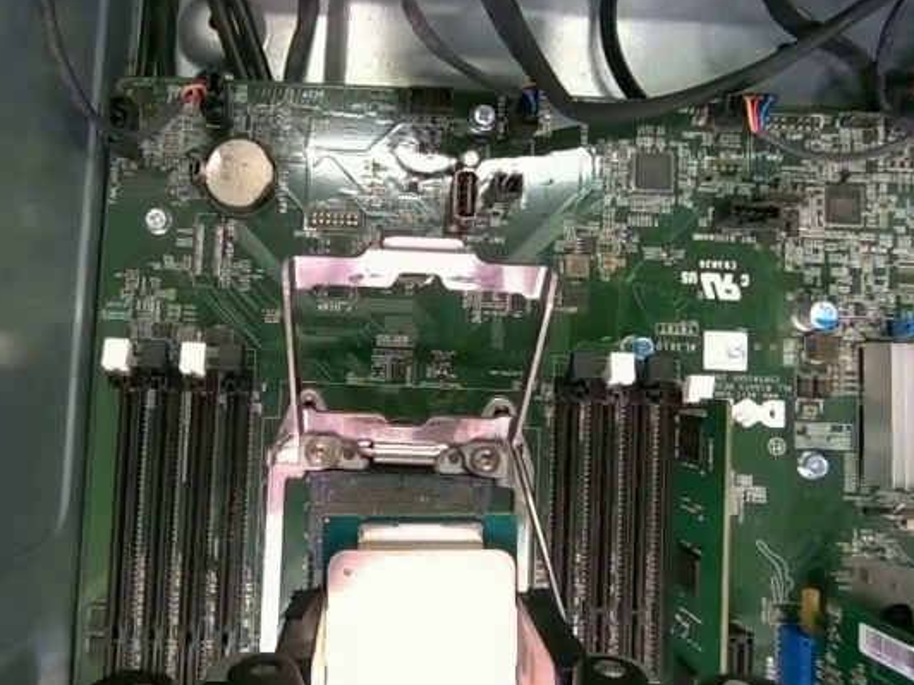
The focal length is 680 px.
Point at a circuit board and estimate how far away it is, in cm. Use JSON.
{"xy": [691, 244], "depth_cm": 20.2}
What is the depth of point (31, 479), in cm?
17.0
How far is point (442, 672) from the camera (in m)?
0.149
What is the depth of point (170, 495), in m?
0.193
